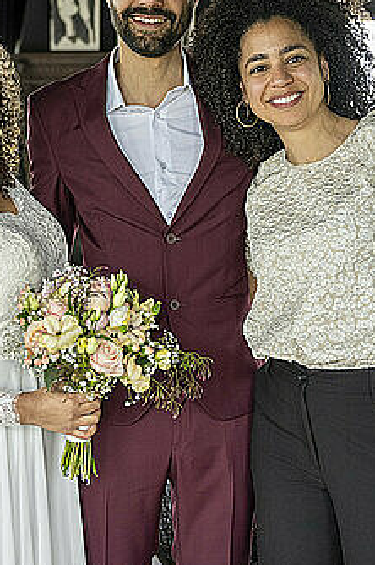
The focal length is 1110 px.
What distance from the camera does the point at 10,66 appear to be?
2555 millimetres

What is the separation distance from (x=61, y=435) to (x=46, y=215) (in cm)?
50

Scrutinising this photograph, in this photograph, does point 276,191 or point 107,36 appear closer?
point 276,191

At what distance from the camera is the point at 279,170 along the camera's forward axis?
2.44 meters

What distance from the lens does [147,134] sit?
8.70ft

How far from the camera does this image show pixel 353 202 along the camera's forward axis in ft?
7.39

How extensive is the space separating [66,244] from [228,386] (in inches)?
19.6

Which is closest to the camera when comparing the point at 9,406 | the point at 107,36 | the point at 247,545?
the point at 9,406

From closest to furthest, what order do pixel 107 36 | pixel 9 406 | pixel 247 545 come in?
pixel 9 406 < pixel 247 545 < pixel 107 36

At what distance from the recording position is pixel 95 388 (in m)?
2.20

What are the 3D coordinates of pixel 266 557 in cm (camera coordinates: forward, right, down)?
(238, 17, 58)

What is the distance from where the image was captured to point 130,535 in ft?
8.30

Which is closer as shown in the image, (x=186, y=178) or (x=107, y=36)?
(x=186, y=178)

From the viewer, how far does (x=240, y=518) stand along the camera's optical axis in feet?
8.39

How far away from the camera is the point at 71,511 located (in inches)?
97.1

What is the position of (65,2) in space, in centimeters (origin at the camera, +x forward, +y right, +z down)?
(733, -81, -186)

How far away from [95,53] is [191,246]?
5078mm

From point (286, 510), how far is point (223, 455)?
0.24 meters

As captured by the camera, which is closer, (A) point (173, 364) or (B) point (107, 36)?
(A) point (173, 364)

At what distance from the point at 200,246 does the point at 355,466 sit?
61cm

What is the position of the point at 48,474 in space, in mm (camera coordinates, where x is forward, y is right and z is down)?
(2431, -305, 419)

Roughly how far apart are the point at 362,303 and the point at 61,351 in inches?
23.6

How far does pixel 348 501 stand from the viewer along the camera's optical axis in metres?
2.26
